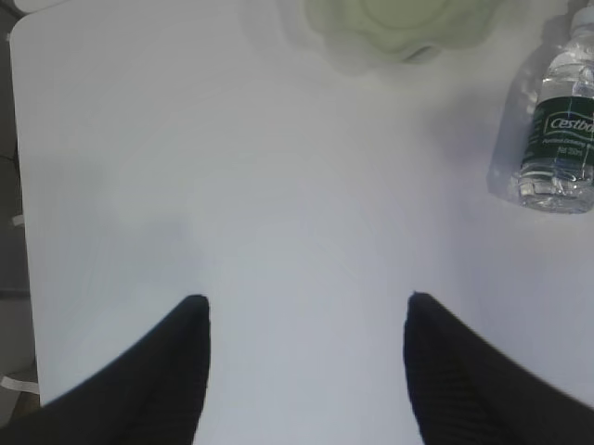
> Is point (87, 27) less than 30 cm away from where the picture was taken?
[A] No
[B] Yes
A
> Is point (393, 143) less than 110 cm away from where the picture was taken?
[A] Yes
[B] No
A
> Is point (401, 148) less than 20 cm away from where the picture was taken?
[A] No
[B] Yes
A
